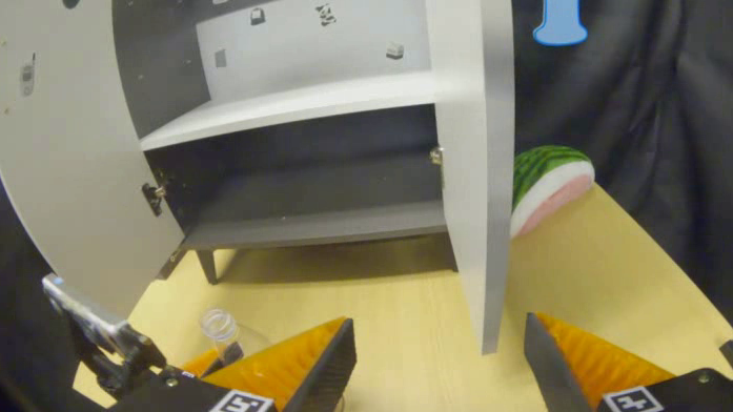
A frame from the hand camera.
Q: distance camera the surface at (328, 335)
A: Close to 5.4 in.
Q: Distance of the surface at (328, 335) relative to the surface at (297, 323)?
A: My estimate is 16.9 in.
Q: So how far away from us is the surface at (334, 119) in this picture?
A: Somewhere near 27.7 in.
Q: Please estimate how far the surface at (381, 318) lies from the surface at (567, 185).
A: Best guess: 17.6 in.
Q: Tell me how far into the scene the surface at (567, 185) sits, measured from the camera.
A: Roughly 22.4 in.
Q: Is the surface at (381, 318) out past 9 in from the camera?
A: Yep.
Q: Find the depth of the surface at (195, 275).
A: About 26.7 in from the camera.
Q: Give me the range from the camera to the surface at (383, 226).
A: 21.0 in from the camera.
